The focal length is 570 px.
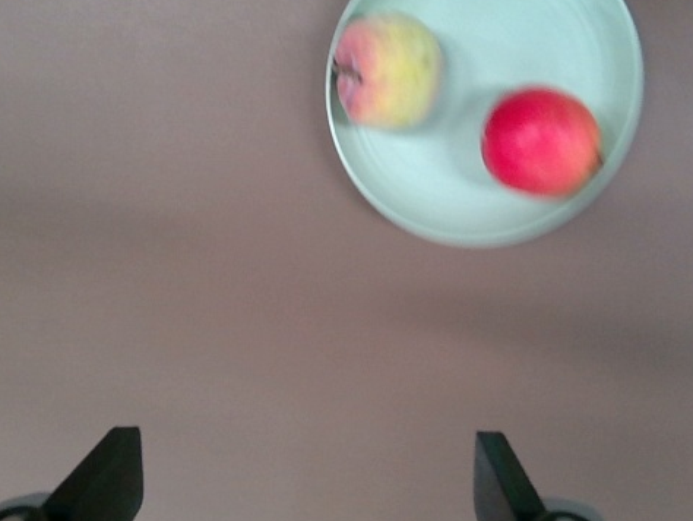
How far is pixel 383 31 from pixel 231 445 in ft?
1.292

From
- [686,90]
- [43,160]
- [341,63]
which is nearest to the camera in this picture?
[341,63]

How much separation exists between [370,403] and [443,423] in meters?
0.068

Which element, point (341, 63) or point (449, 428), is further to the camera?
point (449, 428)

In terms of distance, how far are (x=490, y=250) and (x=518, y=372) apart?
4.44 inches

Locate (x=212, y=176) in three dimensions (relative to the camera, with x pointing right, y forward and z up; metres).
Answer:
(-0.111, 0.467, 0.070)

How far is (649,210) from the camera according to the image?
44.1 cm

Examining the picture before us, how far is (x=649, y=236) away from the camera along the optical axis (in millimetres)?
447

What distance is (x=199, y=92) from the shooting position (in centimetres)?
44.8

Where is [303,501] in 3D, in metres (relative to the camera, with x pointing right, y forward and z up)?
(-0.042, 0.553, -0.232)

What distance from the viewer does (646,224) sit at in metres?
0.445

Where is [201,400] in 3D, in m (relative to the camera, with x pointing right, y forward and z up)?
(-0.135, 0.531, -0.130)

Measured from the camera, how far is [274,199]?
1.536 feet

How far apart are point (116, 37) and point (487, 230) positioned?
1.086ft

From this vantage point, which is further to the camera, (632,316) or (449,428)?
(449,428)

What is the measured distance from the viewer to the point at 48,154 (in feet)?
1.558

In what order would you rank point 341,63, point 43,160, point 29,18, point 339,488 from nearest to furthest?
point 341,63 → point 29,18 → point 43,160 → point 339,488

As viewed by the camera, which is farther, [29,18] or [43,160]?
[43,160]

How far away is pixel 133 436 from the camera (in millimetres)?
147

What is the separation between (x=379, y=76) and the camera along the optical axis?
0.372m

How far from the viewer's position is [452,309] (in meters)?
0.482

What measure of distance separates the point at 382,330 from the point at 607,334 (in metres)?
0.189

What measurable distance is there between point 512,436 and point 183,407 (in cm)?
30.3
